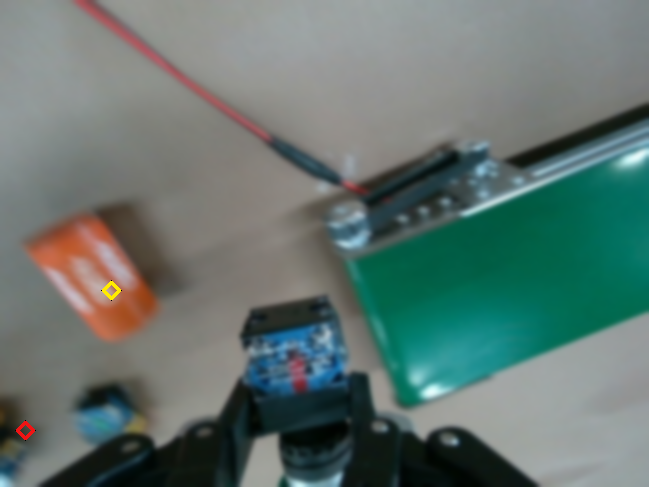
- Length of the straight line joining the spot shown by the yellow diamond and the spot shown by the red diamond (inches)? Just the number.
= 7.8
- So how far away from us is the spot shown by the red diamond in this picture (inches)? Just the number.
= 13.5
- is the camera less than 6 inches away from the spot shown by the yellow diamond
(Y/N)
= N
